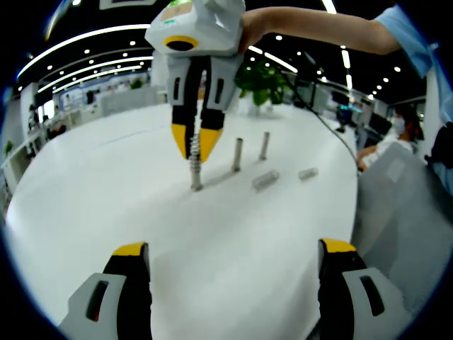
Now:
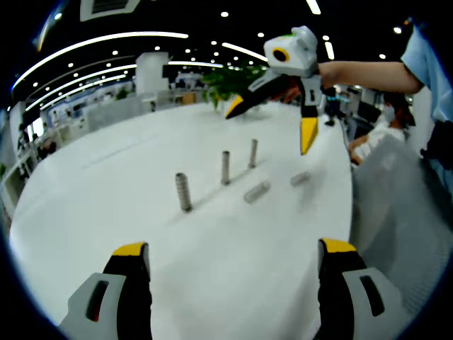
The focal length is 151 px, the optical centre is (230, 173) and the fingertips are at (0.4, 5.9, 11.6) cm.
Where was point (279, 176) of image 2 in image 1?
[288, 169]
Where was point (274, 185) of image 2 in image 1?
[283, 177]
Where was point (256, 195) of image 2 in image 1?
[265, 183]
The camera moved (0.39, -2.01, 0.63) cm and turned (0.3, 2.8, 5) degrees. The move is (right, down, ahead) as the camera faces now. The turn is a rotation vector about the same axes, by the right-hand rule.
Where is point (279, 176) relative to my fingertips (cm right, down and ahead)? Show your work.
Same point in image 1: (288, 169)
Lens distortion: small
Without the rotation = (288, 169) rotated by (-0.3, -2.8, -5) degrees = (279, 165)
Parallax in y = 165 - 176 = -11 px
Pixels from centre = 165 - 173 = -8 px
Depth = (focal length * move down - pixels from centre * move ahead) / parallax = (151 * (-2.01) - (-8) * 0.63) / (-11) = (-303.51 - (-5.04)) / (-11) = -298.47 / (-11) = 27.1 cm
Right of the camera ~ 9.2 cm
Down from the camera ~ 0.6 cm
From the fingertips = (right, down, depth) - fingertips = (9.2, 0.6, 27.1) - (0.4, 5.9, 11.6) = (8.8, -5.3, 15.5) cm
Between the fingers? no
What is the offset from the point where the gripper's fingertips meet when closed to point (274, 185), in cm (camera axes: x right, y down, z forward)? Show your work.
Same point in image 1: (283, 177)
Lens distortion: small
Without the rotation = (283, 177) rotated by (-0.3, -2.8, -5) degrees = (275, 173)
Parallax in y = 173 - 185 = -12 px
Pixels from centre = 173 - 173 = 0 px
Depth = (focal length * move down - pixels from centre * move ahead) / parallax = (151 * (-2.01) - 0 * 0.63) / (-12) = (-303.51 - 0) / (-12) = -303.51 / (-12) = 25.3 cm
Right of the camera ~ 7.7 cm
Down from the camera ~ 2.0 cm
From the fingertips = (right, down, depth) - fingertips = (7.7, 2.0, 25.3) - (0.4, 5.9, 11.6) = (7.3, -3.9, 13.7) cm
Between the fingers? no
